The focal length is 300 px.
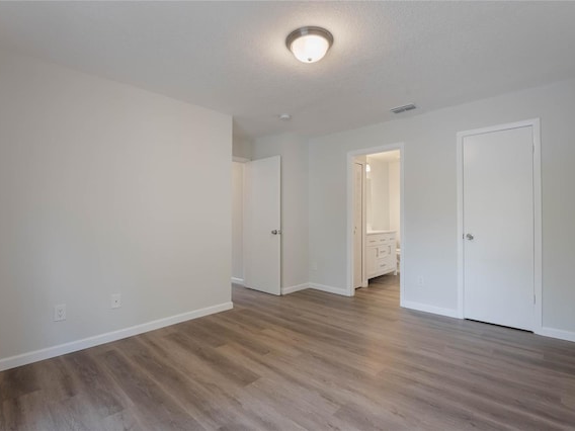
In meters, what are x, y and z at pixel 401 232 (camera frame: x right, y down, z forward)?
(1.46, 0.21, 3.80)

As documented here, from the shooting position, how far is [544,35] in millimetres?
2016

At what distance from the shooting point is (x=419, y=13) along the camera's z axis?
1.82 metres

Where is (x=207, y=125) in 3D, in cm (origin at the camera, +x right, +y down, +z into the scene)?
(-93, -104, 348)

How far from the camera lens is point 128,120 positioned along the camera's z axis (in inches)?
114

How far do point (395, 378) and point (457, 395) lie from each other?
0.38 meters

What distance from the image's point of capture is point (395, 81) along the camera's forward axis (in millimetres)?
2721

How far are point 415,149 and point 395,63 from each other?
1500mm

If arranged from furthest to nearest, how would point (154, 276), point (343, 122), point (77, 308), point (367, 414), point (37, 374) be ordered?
point (343, 122) > point (154, 276) > point (77, 308) > point (37, 374) > point (367, 414)

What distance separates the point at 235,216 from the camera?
5294 millimetres

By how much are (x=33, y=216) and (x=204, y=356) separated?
1751 millimetres

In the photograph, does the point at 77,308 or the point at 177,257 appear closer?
the point at 77,308

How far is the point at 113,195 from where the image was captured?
280 centimetres

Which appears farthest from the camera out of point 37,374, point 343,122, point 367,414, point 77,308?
point 343,122

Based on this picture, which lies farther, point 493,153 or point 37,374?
point 493,153

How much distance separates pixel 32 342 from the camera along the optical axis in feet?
7.79

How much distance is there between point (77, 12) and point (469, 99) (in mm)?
3461

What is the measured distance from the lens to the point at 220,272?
360 centimetres

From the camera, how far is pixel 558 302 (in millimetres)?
2738

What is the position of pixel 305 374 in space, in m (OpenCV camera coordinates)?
(0.13, 1.14, 2.14)

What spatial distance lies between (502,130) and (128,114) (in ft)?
12.3

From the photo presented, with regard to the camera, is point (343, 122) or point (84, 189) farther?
point (343, 122)

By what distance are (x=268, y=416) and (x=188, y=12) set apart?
2453 mm
